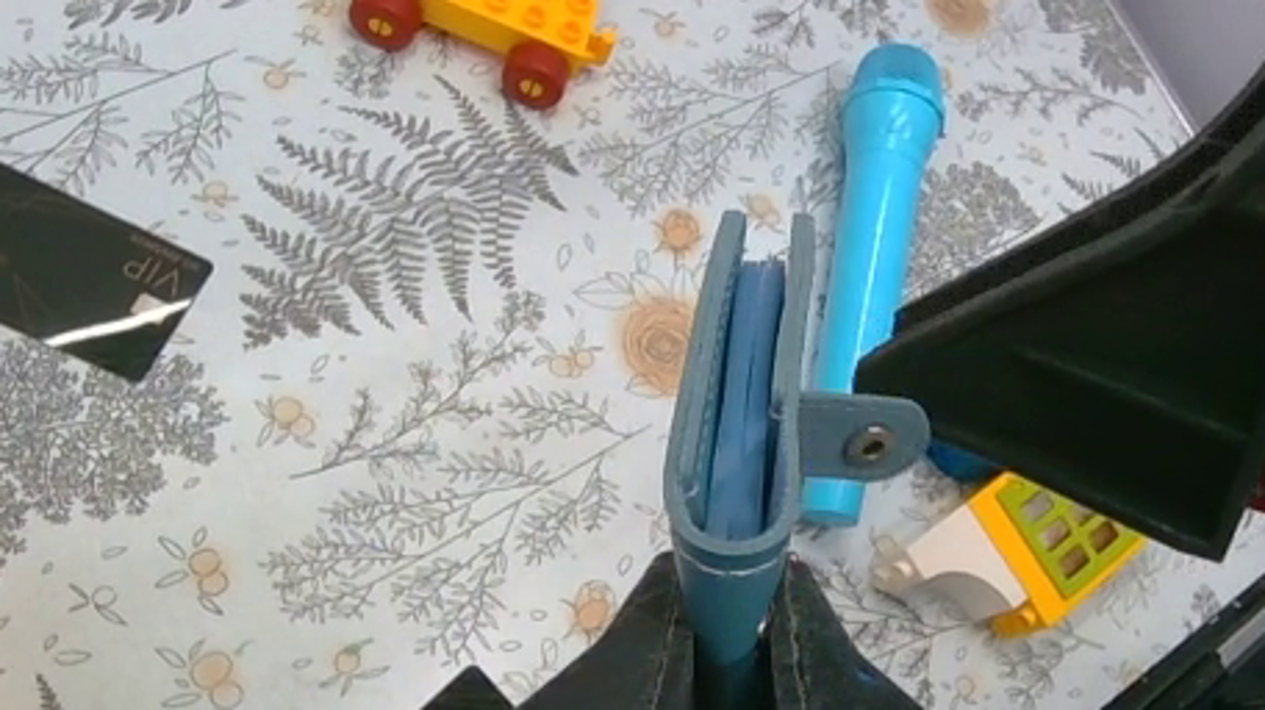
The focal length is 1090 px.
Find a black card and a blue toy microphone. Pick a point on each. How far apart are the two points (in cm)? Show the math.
Black card: at (20, 250), depth ≈ 37.4 cm
Blue toy microphone: at (894, 109), depth ≈ 49.6 cm
Offset in the image plane ≈ 33.2 cm
Depth offset = 49.6 − 37.4 = 12.2 cm
Straight-line distance = √(offset in the image plane² + depth offset²) = √(33.2² + 12.2²) = 35.4 cm
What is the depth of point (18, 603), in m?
0.345
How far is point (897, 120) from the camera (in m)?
0.496
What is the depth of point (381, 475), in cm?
40.1
